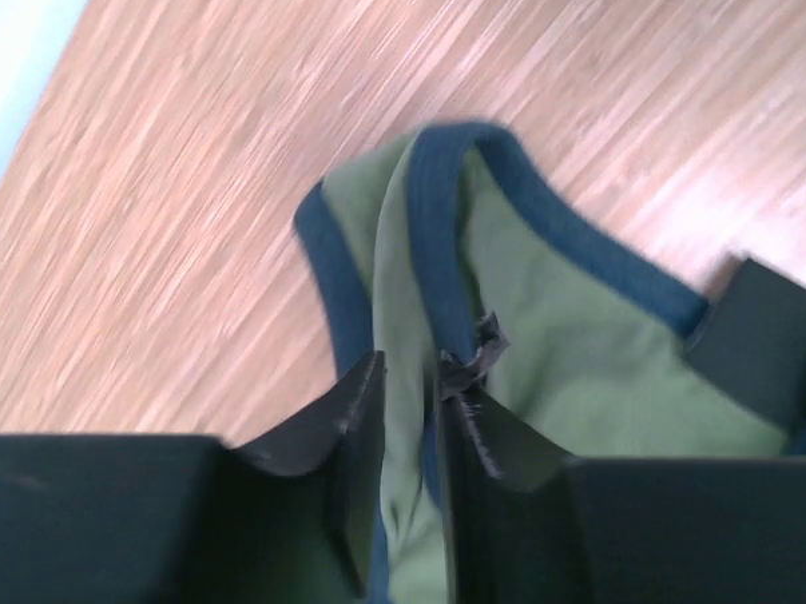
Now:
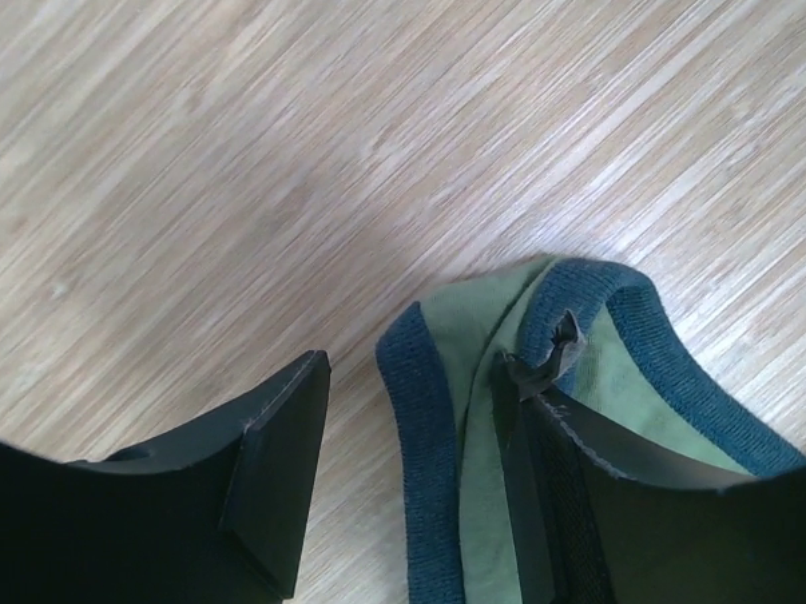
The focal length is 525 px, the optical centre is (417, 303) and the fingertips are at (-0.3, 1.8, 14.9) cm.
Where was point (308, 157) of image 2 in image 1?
[257, 86]
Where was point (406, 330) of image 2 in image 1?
[312, 210]
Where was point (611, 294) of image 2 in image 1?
[472, 149]
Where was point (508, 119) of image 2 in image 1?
[390, 25]
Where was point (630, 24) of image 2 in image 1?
out of view
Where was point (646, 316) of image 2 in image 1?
[514, 164]
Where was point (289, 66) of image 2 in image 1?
[239, 22]
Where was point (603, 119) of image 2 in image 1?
[464, 8]
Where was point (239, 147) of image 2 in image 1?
[215, 89]
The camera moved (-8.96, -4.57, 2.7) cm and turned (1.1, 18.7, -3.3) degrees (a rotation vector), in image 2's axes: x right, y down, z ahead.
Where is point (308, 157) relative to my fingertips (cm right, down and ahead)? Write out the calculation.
Match in image 1: (257, 86)
Lens distortion: small
Without the rotation = (257, 86) rotated by (-1.1, -18.7, 3.3) degrees = (59, 46)
Shift in x = 59 − 308 = -249 px
Pixels from centre = 59 − 417 = -358 px
Depth = (focal length × move right − pixels from centre × move ahead) ÷ shift = (525 × (-8.96) − (-358) × 2.7) ÷ (-249) = (-4704 − (-966.6)) ÷ (-249) = -3737.4 ÷ (-249) = 15.0 cm
Right of the camera = (x − centre x) × depth ÷ focal length = (308 − 417) × 15.0 ÷ 525 = -3.1 cm
Down from the camera = (y − centre y) × depth ÷ focal length = (157 − 303) × 15.0 ÷ 525 = -4.2 cm
From the fingertips = (right, down, depth) − fingertips = (-3.1, -4.2, 15.0) − (-0.3, 1.8, 14.9) = (-2.8, -6.0, 0.1) cm
Would the fingertips close on that exact spot? no
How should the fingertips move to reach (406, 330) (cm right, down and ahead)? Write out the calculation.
Match in image 1: (312, 210)
Lens distortion: small
Without the rotation = (312, 210) rotated by (-1.1, -18.7, 3.3) degrees = (121, 197)
Shift in x = 121 − 406 = -285 px
Pixels from centre = 121 − 417 = -296 px
Depth = (focal length × move right − pixels from centre × move ahead) ÷ shift = (525 × (-8.96) − (-296) × 2.7) ÷ (-285) = (-4704 − (-799.2)) ÷ (-285) = -3904.8 ÷ (-285) = 13.7 cm
Right of the camera = (x − centre x) × depth ÷ focal length = (406 − 417) × 13.7 ÷ 525 = -0.3 cm
Down from the camera = (y − centre y) × depth ÷ focal length = (330 − 303) × 13.7 ÷ 525 = 0.7 cm
From the fingertips = (right, down, depth) − fingertips = (-0.3, 0.7, 13.7) − (-0.3, 1.8, 14.9) = (0.0, -1.1, -1.2) cm
Would the fingertips close on that exact spot? maybe
